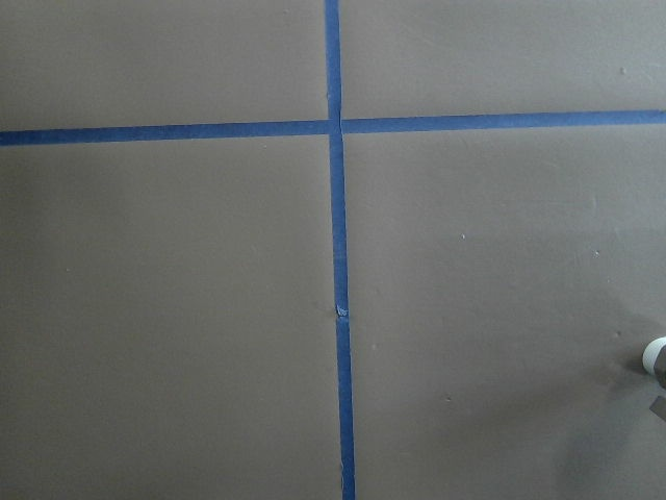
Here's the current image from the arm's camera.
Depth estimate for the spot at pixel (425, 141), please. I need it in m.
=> 0.341
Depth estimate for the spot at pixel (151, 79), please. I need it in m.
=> 0.332
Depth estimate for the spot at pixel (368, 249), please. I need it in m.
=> 0.348
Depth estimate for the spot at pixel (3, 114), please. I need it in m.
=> 0.331
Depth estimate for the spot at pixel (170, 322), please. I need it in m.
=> 0.348
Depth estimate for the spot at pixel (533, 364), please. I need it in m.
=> 0.359
